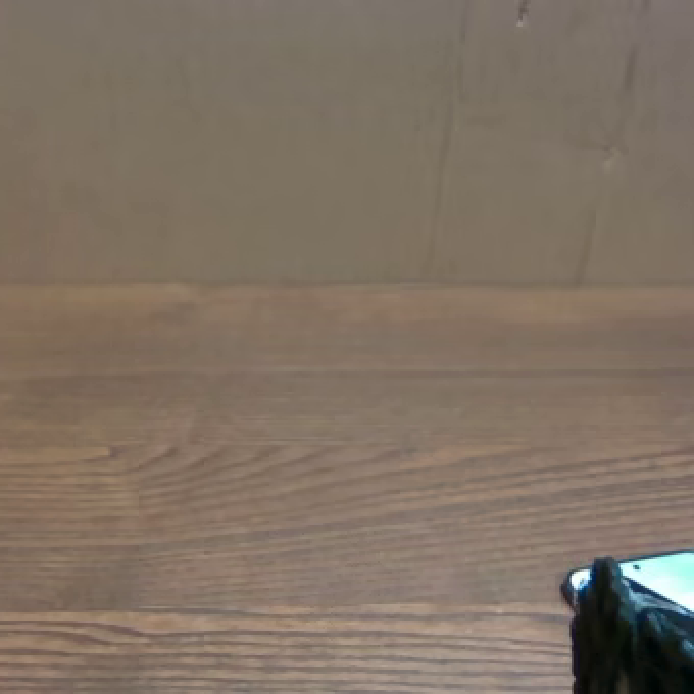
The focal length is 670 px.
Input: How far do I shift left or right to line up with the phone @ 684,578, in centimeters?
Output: 19 right
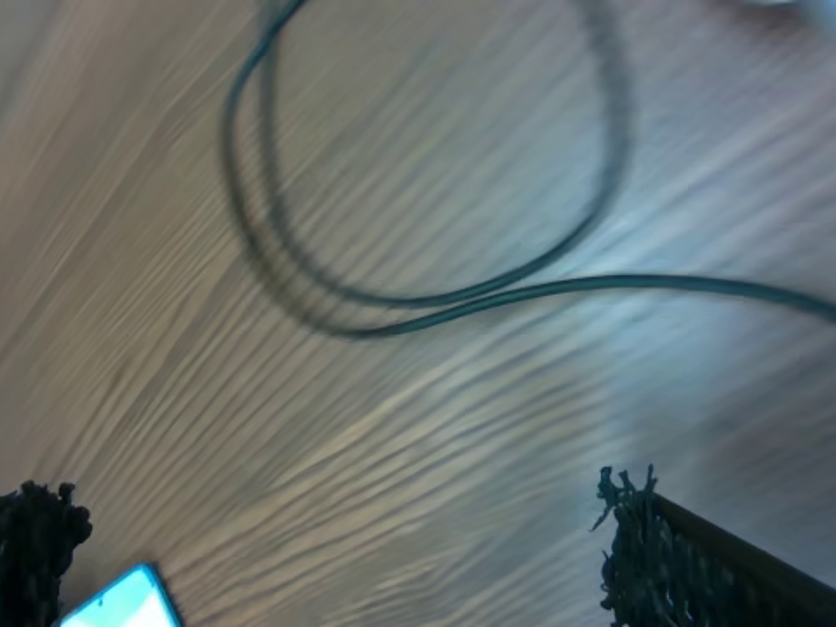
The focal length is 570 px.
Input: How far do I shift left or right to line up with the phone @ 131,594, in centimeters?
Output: 13 left
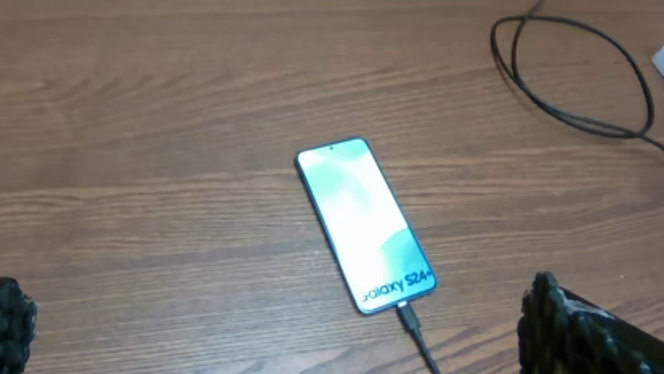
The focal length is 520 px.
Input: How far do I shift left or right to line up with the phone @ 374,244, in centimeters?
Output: 8 right
